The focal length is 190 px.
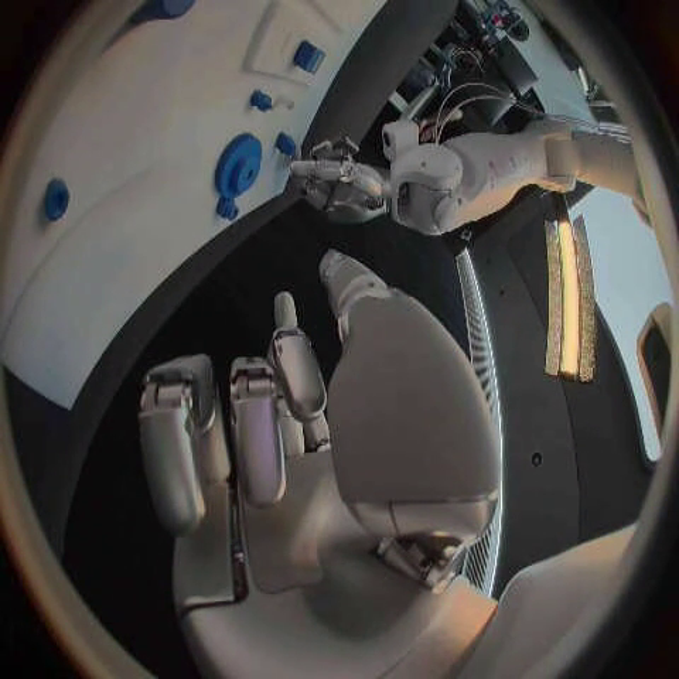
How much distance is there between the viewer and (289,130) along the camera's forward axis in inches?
7.41

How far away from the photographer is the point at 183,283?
201mm

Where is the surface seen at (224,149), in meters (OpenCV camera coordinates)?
(-0.103, -0.141, 0.123)

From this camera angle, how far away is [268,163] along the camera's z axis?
8.02 inches

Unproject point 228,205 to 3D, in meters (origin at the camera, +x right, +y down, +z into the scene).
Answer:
(-0.118, -0.119, 0.171)

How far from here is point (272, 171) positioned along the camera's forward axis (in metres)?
0.228

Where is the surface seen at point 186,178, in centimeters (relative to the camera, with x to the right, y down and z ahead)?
(-12.4, -10.7, 10.6)

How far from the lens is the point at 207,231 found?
18.0 cm

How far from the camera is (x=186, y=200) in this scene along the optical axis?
0.121m

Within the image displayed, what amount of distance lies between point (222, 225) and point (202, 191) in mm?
70

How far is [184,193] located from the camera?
0.375 feet

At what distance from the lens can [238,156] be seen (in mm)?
134

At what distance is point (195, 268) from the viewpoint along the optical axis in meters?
0.215
